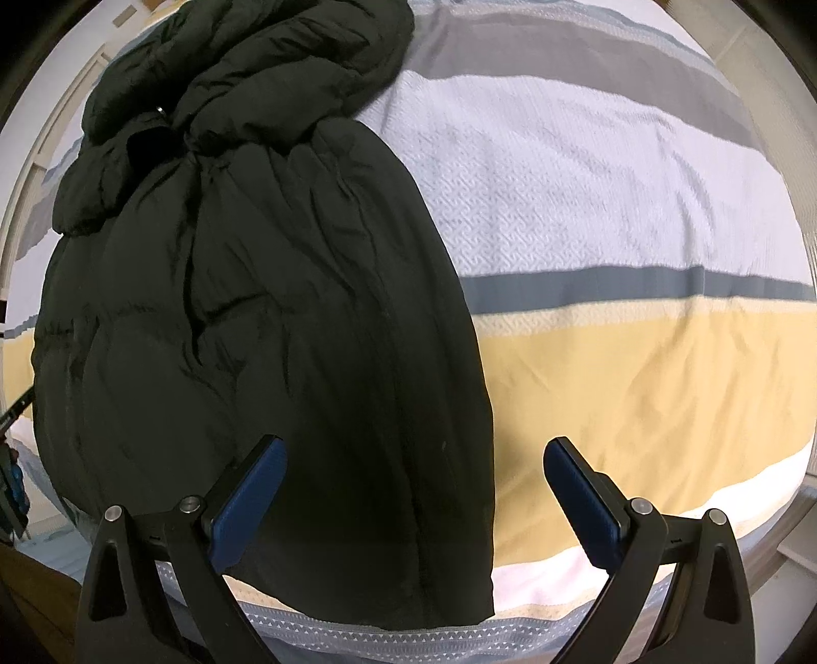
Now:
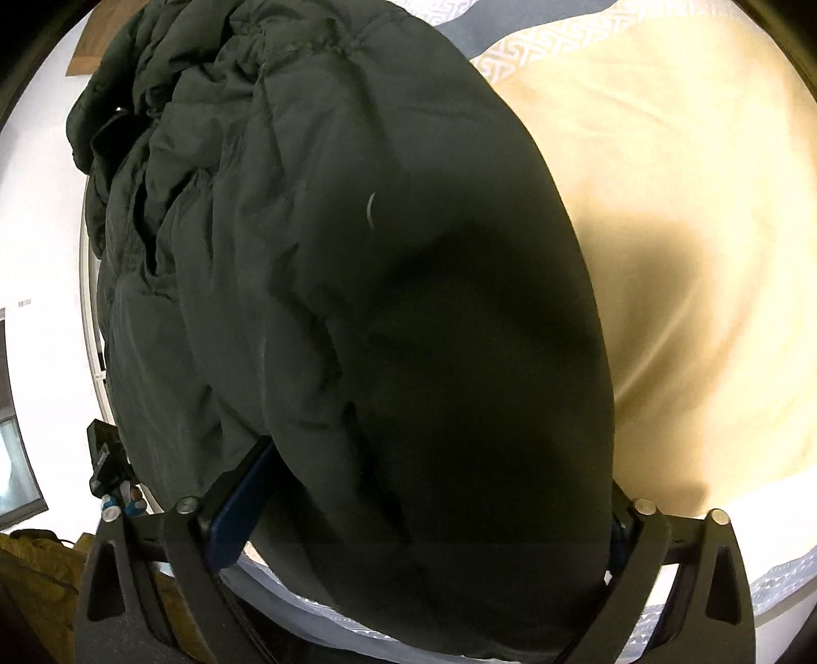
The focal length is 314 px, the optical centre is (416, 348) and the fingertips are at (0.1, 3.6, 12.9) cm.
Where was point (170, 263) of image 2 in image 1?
[220, 359]
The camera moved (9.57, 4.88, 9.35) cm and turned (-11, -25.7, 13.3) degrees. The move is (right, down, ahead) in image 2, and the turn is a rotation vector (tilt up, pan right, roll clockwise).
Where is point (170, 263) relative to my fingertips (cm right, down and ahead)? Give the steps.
Same point in image 1: (220, 359)
Lens distortion: too large to triangulate
Depth by eye ≈ 13.5 cm
Right of the camera ≈ -14.1 cm
Down from the camera ≈ -4.9 cm
From the fingertips = (right, down, depth) - fingertips = (-14.1, -4.9, 13.5) - (0.1, 3.6, 12.9) = (-14.2, -8.5, 0.6) cm
Would the fingertips close on that exact spot? no
